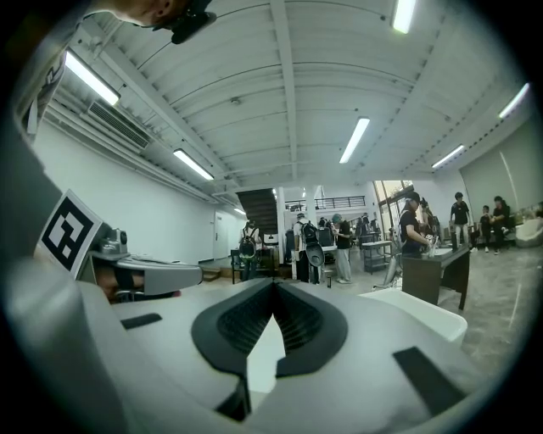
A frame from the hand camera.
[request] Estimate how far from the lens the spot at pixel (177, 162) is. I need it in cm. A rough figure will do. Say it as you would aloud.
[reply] two hundred sixty centimetres
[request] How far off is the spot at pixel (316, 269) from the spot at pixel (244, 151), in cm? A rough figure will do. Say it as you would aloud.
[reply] two hundred ninety-six centimetres
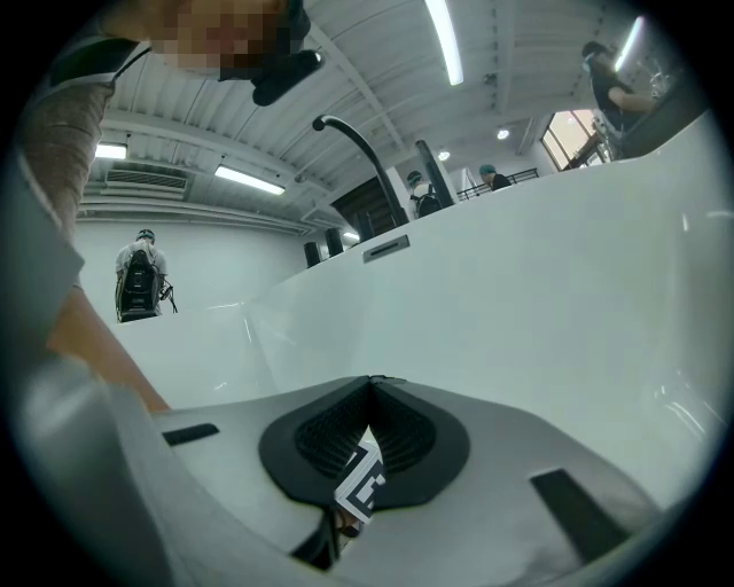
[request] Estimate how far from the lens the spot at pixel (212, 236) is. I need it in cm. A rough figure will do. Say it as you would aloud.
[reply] two hundred fifty-eight centimetres
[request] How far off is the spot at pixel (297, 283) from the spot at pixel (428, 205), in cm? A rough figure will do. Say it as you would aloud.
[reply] one hundred sixty-two centimetres
